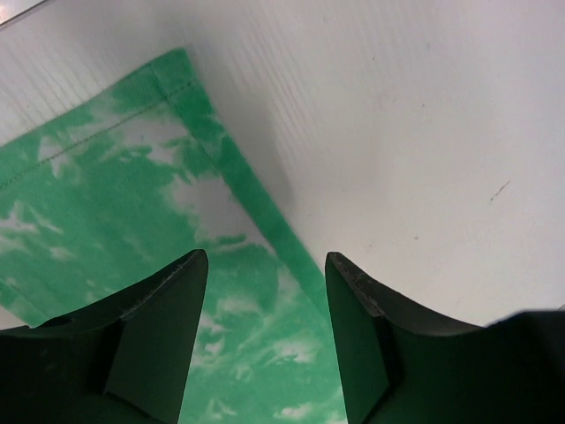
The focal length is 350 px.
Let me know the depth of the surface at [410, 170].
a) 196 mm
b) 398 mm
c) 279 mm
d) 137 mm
a
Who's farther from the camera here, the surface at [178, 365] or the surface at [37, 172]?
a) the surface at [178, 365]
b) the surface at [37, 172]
b
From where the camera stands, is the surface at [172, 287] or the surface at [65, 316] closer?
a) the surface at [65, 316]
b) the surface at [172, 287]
a
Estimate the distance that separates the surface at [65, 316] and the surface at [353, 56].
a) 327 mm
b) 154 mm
b
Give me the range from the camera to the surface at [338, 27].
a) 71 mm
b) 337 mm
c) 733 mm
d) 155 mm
d
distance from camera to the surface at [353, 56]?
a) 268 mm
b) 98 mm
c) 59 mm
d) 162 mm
d
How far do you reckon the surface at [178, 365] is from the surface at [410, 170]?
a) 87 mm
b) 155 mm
b
